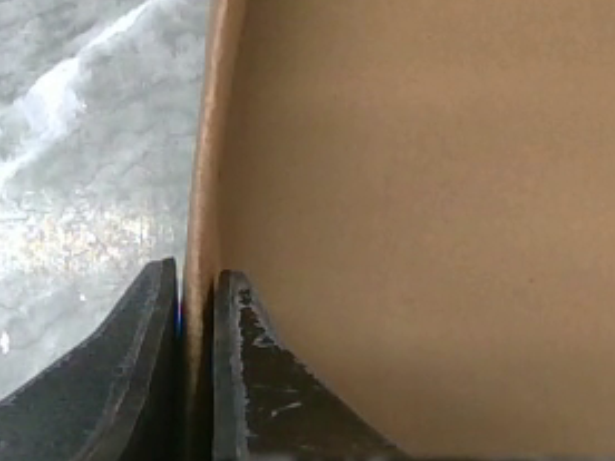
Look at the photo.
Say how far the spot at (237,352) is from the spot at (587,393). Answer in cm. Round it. 12 cm.
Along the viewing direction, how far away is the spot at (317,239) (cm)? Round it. 19 cm.
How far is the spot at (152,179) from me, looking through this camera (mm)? 203 mm.
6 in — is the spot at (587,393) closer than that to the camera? No.
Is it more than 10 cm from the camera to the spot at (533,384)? Yes.
